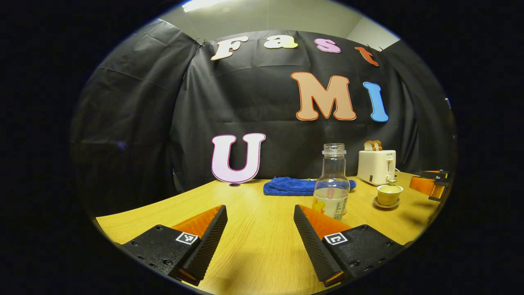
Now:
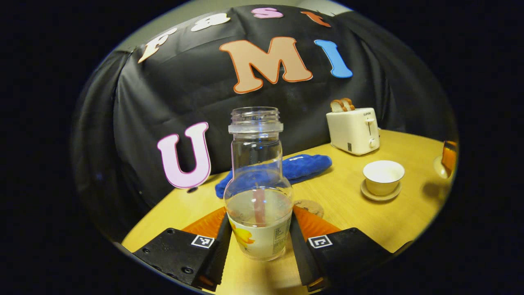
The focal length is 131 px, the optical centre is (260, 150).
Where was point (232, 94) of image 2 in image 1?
[292, 118]
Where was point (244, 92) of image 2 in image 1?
[302, 119]
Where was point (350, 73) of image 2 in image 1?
[386, 118]
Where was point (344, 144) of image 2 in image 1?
[367, 176]
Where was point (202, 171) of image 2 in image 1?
[249, 172]
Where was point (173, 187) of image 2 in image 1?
[214, 179]
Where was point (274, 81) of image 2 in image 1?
[327, 116]
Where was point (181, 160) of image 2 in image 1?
[231, 158]
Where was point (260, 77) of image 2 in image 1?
[318, 110]
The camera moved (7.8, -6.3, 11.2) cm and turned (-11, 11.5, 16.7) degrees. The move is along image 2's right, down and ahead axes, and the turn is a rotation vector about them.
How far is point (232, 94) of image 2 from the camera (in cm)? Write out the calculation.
Same point in image 1: (292, 118)
Lens distortion: too large to triangulate
Estimated depth ≈ 47.4 cm
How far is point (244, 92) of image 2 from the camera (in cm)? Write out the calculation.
Same point in image 1: (302, 119)
Lens distortion: too large to triangulate
Estimated depth ≈ 47.1 cm
